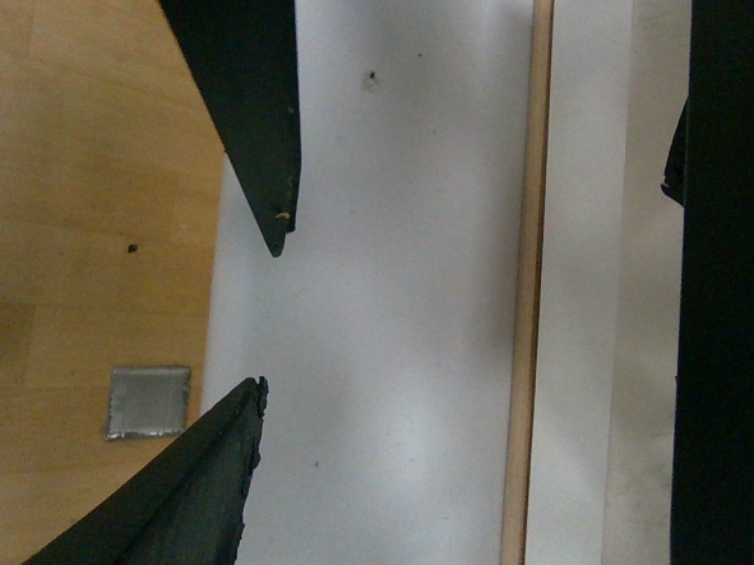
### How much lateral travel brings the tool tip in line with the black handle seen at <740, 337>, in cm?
right 4.3

